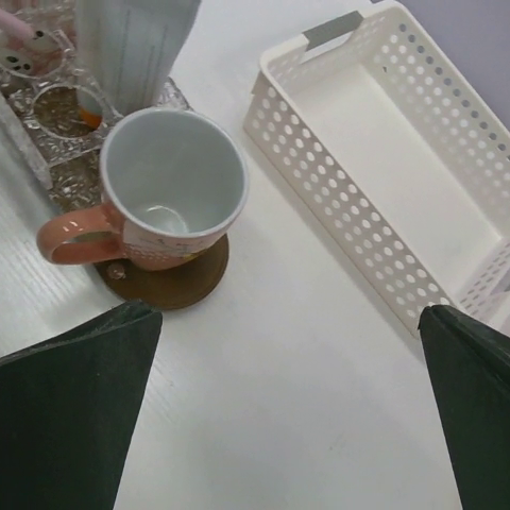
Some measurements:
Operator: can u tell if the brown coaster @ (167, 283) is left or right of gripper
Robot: Should be left.
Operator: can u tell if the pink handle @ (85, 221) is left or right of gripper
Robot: Should be left.
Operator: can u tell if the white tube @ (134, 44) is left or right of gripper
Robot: Should be left.
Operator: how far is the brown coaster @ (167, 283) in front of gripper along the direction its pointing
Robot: Approx. 11.4cm.
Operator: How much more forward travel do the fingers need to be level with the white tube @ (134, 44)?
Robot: Something like 15.9cm.
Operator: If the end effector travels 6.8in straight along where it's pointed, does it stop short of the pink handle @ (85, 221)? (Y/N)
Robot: N
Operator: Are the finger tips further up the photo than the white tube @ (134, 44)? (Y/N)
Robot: N.
